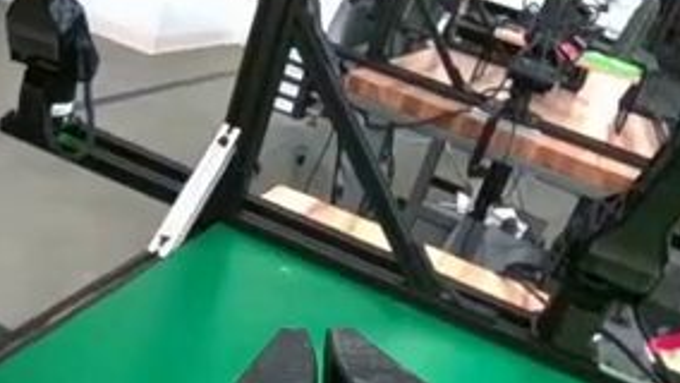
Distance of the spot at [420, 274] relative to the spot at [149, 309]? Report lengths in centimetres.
about 32.2 cm
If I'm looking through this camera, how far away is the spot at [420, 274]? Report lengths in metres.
about 0.864 m
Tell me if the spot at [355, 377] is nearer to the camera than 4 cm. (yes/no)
no
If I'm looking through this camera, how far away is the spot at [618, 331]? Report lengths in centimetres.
about 83.3 cm
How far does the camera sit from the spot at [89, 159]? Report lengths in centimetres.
about 95.2 cm
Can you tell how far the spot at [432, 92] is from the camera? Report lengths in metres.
about 2.362 m
